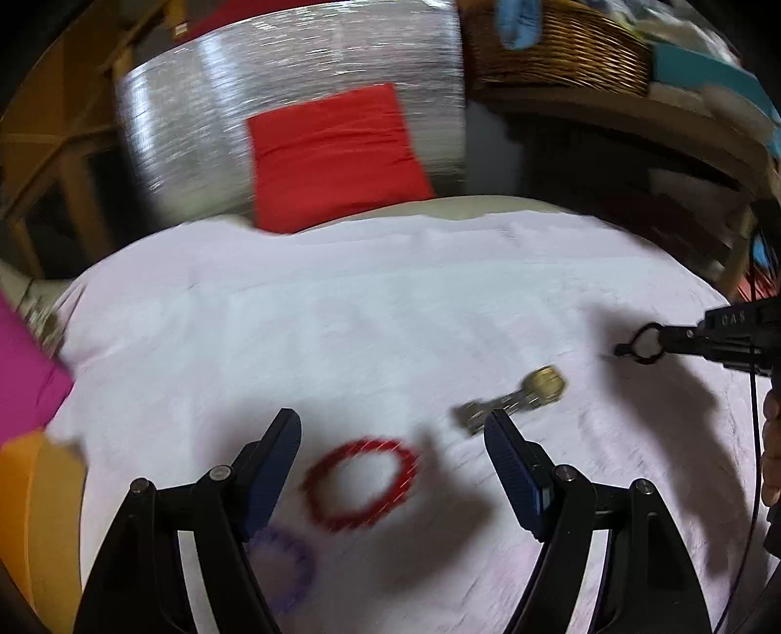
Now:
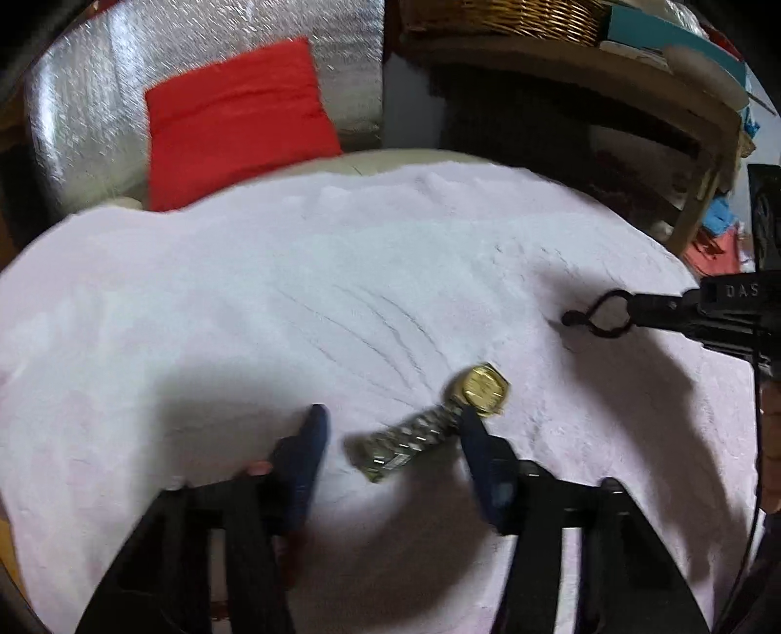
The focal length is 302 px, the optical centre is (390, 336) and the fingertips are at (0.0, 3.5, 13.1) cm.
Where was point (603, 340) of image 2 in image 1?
[642, 365]
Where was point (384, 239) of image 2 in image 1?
[475, 273]
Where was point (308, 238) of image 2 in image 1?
[412, 269]
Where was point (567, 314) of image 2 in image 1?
[614, 346]
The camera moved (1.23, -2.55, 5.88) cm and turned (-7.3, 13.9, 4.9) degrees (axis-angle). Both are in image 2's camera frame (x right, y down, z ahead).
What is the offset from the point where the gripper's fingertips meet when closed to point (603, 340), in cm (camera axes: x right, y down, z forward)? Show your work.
Match in image 1: (642, 365)
Lens distortion: too large to triangulate
Estimated depth ≈ 17.3 cm
Right of the camera ≈ 14.9 cm
Down from the camera ≈ 0.2 cm
Offset = (right, down, depth) − fingertips = (14.9, 0.2, 17.3) − (0.0, 3.5, 13.1) = (14.9, -3.3, 4.2) cm
Between the fingers? no
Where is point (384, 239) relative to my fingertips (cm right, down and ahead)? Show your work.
Match in image 1: (475, 273)
Lens distortion: too large to triangulate
Estimated depth ≈ 23.1 cm
Right of the camera ≈ -0.5 cm
Down from the camera ≈ -7.8 cm
Offset = (right, down, depth) − fingertips = (-0.5, -7.8, 23.1) − (0.0, 3.5, 13.1) = (-0.5, -11.3, 10.0) cm
Between the fingers? no
